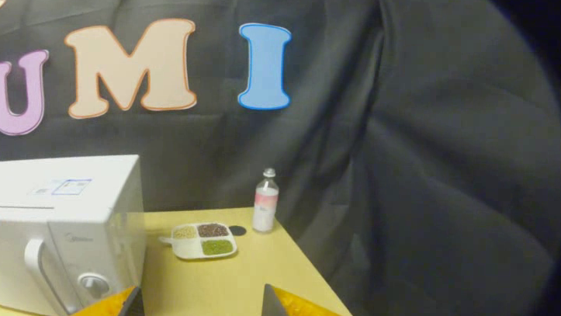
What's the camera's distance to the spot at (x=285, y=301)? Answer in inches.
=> Estimated at 4.4in.
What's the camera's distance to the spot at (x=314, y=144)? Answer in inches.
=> Estimated at 32.3in.
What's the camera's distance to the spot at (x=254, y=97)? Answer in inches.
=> Estimated at 27.6in.
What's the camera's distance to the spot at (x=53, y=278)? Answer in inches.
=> Estimated at 6.9in.
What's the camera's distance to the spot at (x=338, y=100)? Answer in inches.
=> Estimated at 32.3in.
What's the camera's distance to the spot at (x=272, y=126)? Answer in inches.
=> Estimated at 29.7in.
